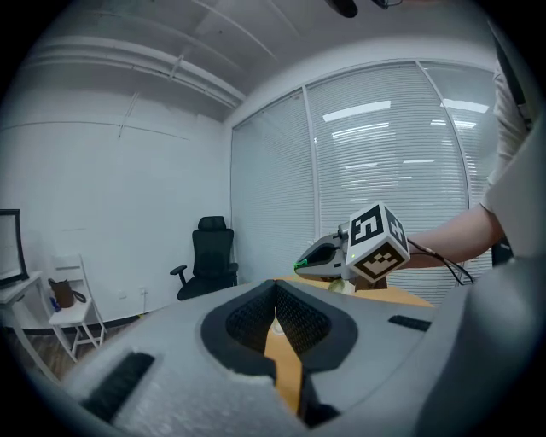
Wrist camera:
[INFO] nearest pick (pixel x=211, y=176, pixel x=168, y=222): pixel x=168, y=222
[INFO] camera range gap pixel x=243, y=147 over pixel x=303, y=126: 0.49 m
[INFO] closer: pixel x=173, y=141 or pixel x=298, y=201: pixel x=298, y=201
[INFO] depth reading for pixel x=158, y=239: 1.20 m
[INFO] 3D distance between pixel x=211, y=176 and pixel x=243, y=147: 0.64 m
